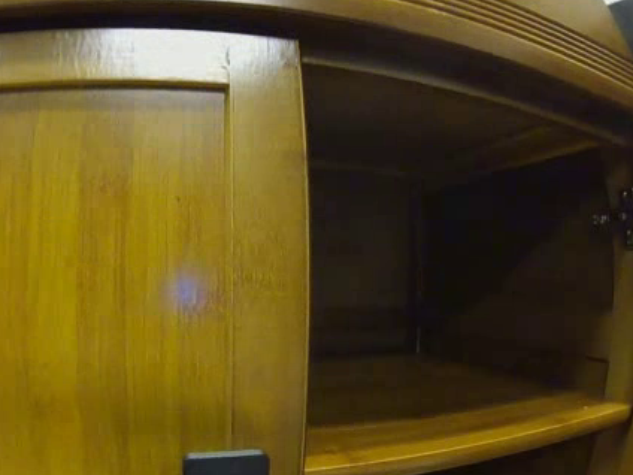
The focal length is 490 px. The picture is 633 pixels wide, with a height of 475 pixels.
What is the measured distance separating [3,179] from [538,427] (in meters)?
0.32

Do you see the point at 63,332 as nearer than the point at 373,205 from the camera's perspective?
Yes

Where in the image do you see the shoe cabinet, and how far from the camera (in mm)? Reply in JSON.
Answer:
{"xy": [206, 259], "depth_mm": 181}

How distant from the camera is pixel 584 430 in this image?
26.5cm

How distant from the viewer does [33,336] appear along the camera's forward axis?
0.15m

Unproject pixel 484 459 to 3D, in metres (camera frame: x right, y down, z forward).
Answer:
(0.104, 0.135, 0.235)

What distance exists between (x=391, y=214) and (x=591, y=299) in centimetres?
30.4

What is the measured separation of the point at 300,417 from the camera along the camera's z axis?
0.19m

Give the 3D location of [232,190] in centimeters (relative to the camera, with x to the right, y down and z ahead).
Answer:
(-3.3, -2.2, 18.7)

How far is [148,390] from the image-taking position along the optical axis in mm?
167

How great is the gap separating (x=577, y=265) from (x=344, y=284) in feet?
0.96

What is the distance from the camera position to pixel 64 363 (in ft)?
0.51

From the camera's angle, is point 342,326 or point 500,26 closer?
point 500,26

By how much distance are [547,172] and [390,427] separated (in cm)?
28.3

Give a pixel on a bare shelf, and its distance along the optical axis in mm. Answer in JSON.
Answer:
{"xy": [445, 423], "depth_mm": 280}

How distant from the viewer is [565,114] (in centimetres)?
26.9

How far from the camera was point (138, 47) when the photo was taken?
0.570 ft

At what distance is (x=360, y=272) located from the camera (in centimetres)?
58.6

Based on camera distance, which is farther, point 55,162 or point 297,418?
point 297,418
